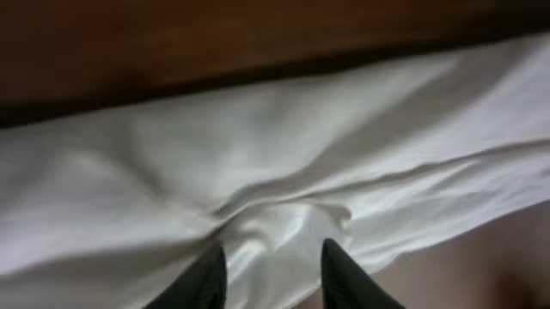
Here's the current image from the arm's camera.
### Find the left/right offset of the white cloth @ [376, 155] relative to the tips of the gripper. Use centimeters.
Probably 5.5 cm right.

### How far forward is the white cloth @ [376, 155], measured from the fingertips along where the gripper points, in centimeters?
Something like 6.4 cm.

